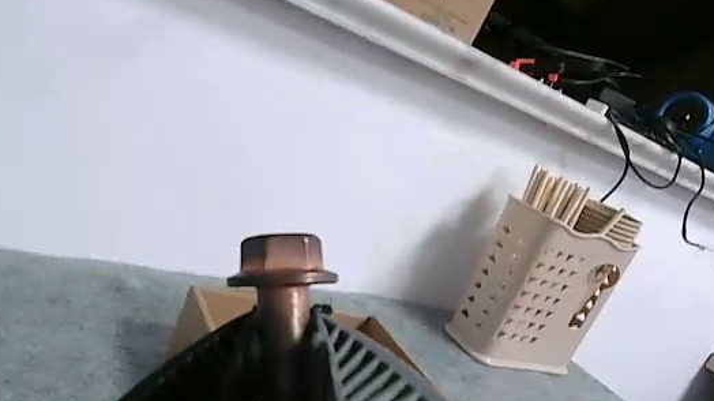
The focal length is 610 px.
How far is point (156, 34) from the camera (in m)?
0.453
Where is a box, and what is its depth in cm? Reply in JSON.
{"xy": [207, 307], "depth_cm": 41.5}
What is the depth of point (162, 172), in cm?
49.9
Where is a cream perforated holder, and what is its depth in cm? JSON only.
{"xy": [544, 280], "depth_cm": 58.4}
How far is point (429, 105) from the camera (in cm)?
58.4
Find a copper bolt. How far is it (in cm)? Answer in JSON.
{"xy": [281, 265], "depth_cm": 11.5}
